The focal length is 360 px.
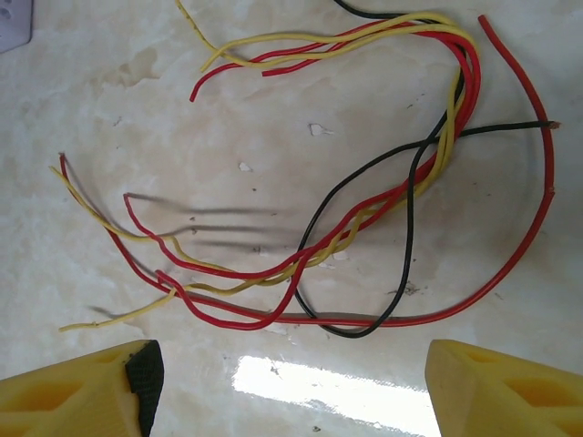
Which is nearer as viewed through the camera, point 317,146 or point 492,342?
point 492,342

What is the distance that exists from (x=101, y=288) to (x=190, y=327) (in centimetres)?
9.1

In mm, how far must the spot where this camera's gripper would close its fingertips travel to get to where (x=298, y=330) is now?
113

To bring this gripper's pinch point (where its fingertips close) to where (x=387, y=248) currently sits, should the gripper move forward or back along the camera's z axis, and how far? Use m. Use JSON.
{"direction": "forward", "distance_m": 0.092}

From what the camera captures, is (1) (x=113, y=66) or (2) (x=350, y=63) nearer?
(2) (x=350, y=63)

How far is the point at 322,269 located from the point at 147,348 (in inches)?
4.91

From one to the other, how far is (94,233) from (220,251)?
12.3cm

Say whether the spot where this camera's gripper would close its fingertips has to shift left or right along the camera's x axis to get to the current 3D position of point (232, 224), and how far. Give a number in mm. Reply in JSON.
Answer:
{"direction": "left", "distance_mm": 38}

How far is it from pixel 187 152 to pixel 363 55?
12.9cm

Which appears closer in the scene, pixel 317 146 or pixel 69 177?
pixel 317 146

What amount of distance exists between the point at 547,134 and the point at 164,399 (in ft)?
0.881

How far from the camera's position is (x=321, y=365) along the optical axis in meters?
0.196

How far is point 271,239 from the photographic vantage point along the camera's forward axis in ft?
0.702

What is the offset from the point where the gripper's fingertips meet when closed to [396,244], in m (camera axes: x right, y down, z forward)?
(0.053, -0.024, 0.090)

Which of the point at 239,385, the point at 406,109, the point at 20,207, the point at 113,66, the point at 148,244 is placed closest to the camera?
the point at 406,109

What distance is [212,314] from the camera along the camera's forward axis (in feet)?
0.749

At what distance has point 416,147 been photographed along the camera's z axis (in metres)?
0.182

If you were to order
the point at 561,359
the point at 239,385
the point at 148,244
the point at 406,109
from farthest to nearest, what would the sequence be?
the point at 148,244 → the point at 239,385 → the point at 406,109 → the point at 561,359

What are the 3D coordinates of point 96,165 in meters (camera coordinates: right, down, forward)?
(-0.157, -0.046, 0.286)

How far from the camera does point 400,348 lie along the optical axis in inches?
7.05

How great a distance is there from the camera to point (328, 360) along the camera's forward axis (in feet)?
0.638

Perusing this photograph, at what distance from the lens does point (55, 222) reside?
0.997 feet

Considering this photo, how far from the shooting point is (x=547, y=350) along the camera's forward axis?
6.03 inches

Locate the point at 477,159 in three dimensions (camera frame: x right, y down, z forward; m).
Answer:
(0.089, -0.030, 0.170)

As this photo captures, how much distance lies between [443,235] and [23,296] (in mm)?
350

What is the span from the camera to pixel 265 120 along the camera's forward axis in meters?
0.221

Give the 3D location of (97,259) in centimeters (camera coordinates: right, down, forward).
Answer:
(-15.2, 2.9, 27.8)
